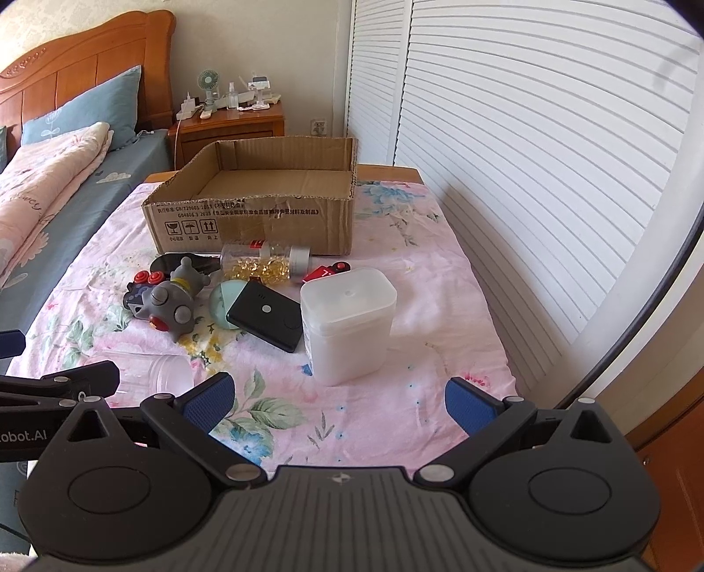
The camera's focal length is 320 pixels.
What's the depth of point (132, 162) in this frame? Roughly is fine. Estimated at 880 millimetres.
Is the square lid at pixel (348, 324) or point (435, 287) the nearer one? The square lid at pixel (348, 324) is in front.
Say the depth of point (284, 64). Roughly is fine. Close to 1263 millimetres.
